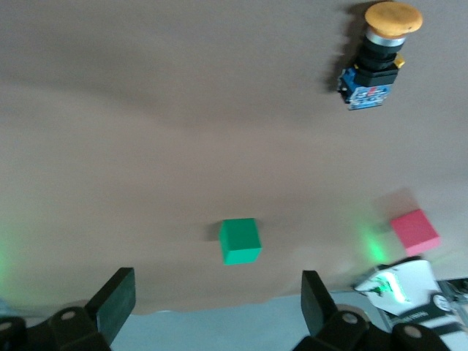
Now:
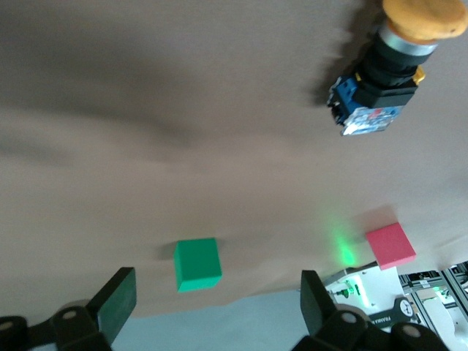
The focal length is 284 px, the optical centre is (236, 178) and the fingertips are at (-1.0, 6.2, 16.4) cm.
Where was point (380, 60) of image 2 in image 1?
[369, 52]
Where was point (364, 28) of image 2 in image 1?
[357, 33]
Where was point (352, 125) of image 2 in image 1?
[355, 101]
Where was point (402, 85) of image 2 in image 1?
[387, 68]
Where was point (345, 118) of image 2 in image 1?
[350, 96]
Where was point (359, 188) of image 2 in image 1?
[375, 168]
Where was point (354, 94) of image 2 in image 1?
[354, 78]
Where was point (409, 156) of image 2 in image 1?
[414, 136]
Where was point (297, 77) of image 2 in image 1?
[312, 71]
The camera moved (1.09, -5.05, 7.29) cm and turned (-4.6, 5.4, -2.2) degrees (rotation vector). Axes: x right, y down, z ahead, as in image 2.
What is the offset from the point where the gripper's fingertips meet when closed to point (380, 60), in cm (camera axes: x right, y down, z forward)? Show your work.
Same point in image 1: (369, 52)
Lens distortion: small
With the camera's turn undone = (369, 52) rotated by (4.6, -5.4, 2.2) degrees = (347, 34)
Shift in x = 347 - 380 = -33 px
Pixels from centre = 347 - 236 = 111 px
Depth = (focal length × move right - pixels from centre × move ahead) / shift = (284 × 1.09 - 111 × 7.29) / (-33) = (309.56 - 809.19) / (-33) = -499.63 / (-33) = 15.1 cm
Right of the camera ≈ 7.8 cm
Down from the camera ≈ -6.4 cm
From the fingertips = (right, down, depth) - fingertips = (7.8, -6.4, 15.1) - (-1.0, 6.2, 16.4) = (8.8, -12.6, -1.3) cm
Would the fingertips close on that exact spot? no
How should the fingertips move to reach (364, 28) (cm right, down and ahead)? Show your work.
Same point in image 1: (357, 33)
Lens distortion: small
With the camera's turn undone = (357, 33) rotated by (4.6, -5.4, 2.2) degrees = (337, 13)
Shift in x = 337 - 364 = -27 px
Pixels from centre = 337 - 236 = 101 px
Depth = (focal length × move right - pixels from centre × move ahead) / shift = (284 × 1.09 - 101 × 7.29) / (-27) = (309.56 - 736.29) / (-27) = -426.73 / (-27) = 15.8 cm
Right of the camera ≈ 7.2 cm
Down from the camera ≈ -8.5 cm
From the fingertips = (right, down, depth) - fingertips = (7.2, -8.5, 15.8) - (-1.0, 6.2, 16.4) = (8.2, -14.7, -0.6) cm
Would the fingertips close on that exact spot? no
